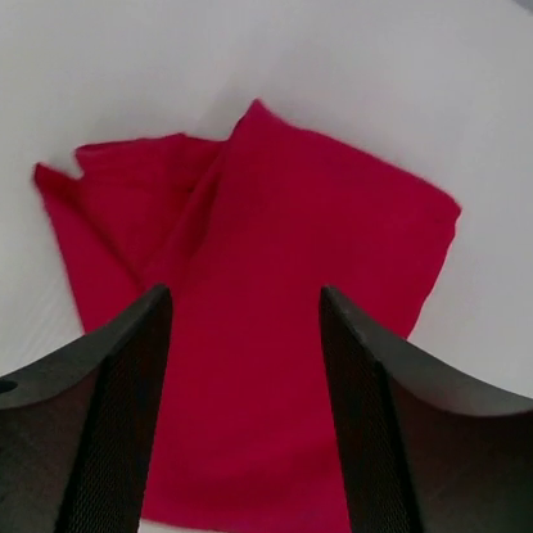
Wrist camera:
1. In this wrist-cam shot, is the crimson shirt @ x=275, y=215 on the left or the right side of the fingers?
For the crimson shirt @ x=275, y=215, it's right.
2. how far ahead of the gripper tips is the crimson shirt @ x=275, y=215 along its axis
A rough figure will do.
That'd be 12 cm.
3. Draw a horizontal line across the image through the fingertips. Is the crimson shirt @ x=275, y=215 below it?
No.
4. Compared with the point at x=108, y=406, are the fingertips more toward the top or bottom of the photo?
The fingertips are nearer the top of the photo than the point at x=108, y=406.
